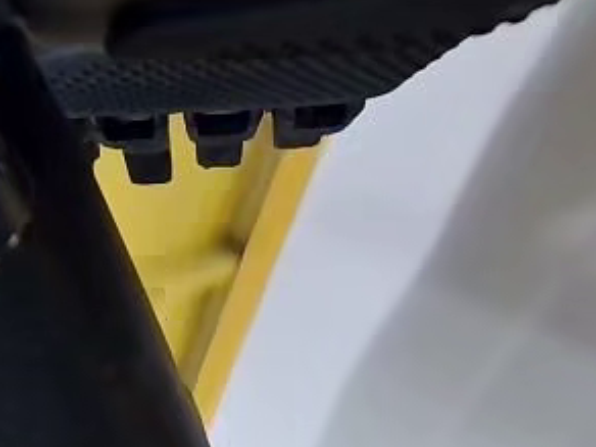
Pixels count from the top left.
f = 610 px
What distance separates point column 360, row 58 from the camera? about 7.1 centimetres
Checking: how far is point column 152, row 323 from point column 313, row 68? about 3.2 centimetres
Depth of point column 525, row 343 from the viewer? about 75.7 centimetres
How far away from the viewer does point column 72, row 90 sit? about 7.3 centimetres
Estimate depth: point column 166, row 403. about 6.4 centimetres
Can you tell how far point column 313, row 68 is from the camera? about 7.2 centimetres
